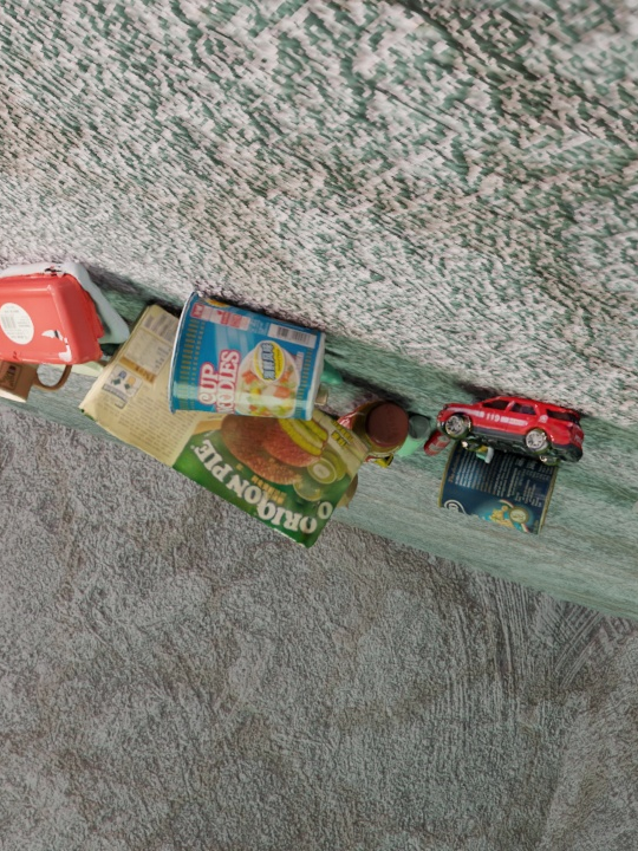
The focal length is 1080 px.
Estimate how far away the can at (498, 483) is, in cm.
112.3
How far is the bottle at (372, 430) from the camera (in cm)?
108.9
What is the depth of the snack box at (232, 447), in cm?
97.1
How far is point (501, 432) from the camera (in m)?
0.849
